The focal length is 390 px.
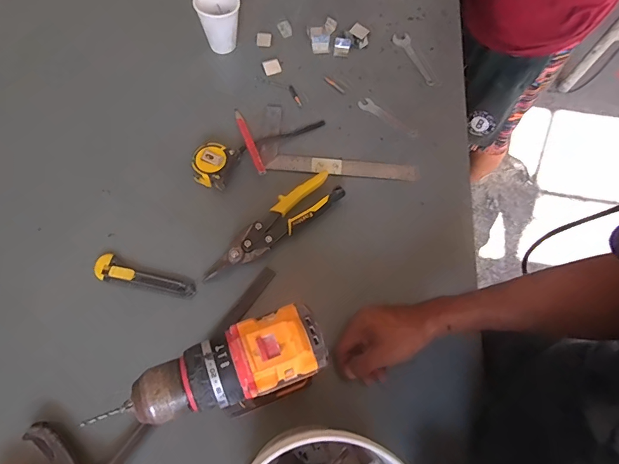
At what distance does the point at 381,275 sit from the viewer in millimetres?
578

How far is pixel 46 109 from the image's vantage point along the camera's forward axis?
30.57 inches

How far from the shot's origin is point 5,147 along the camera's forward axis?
76.8 cm

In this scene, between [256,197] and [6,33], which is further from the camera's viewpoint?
[6,33]

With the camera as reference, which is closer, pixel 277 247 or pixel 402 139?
pixel 277 247

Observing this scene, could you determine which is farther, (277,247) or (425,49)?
(425,49)

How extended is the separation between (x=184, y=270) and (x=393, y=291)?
11.88 inches

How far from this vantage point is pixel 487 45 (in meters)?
0.958

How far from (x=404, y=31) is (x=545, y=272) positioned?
562 millimetres

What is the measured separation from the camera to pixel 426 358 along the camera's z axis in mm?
535

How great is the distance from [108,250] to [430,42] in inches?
27.17

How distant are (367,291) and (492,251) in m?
1.192

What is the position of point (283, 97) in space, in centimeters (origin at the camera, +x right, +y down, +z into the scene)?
(-4.8, -23.8, 68.1)

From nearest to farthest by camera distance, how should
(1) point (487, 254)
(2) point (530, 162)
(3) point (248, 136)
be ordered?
(3) point (248, 136)
(1) point (487, 254)
(2) point (530, 162)

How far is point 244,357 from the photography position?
288mm

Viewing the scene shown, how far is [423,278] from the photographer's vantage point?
57.2 cm

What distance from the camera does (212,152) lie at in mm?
592

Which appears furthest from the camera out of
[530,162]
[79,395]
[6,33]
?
[530,162]

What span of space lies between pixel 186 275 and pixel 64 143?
1.485 feet

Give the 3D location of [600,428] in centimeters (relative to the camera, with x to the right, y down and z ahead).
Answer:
(20.3, 13.8, 29.4)

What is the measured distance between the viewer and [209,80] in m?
0.697

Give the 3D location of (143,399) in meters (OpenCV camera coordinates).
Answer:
(-0.123, 0.123, 0.281)

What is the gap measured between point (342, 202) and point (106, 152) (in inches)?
16.78
